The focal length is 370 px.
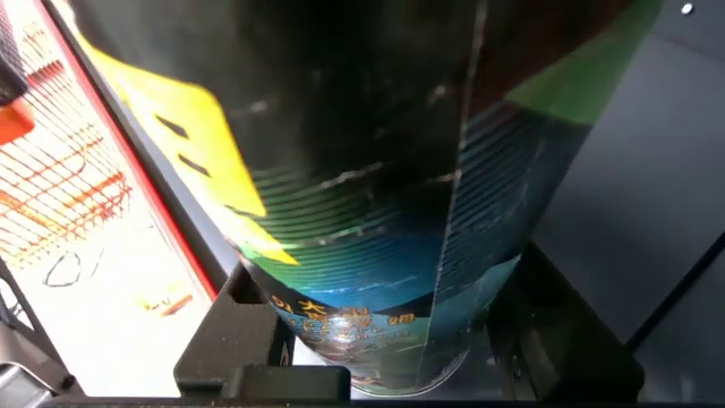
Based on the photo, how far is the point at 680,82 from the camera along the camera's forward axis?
232 mm

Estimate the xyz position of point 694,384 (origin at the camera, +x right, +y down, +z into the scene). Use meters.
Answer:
(0.141, 0.077, 0.157)

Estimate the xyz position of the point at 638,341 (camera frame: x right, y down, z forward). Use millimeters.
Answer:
(128, 64, 170)

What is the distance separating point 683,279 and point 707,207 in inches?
1.85

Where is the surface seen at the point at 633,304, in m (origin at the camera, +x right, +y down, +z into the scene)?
(0.130, 0.048, 0.176)

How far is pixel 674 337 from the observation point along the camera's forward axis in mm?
167

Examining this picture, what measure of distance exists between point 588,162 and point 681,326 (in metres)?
0.095

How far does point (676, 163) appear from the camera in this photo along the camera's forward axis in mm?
211

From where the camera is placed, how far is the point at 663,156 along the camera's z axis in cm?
21.4

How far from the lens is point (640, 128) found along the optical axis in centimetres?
22.5

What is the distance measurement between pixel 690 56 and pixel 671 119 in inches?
1.82

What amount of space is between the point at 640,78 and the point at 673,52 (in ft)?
0.081

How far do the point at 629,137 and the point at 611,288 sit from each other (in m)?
0.100

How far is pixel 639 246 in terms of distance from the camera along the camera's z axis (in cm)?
19.0

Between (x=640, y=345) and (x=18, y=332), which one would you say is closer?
(x=640, y=345)

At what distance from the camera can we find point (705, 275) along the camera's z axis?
178 mm

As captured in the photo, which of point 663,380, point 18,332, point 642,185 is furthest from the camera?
point 18,332

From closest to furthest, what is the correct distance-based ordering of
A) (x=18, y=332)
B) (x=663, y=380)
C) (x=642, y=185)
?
(x=663, y=380) < (x=642, y=185) < (x=18, y=332)

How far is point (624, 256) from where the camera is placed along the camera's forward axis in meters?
0.188

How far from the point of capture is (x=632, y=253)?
18.9 cm

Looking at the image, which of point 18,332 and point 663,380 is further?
point 18,332

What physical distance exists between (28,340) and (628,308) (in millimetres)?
451
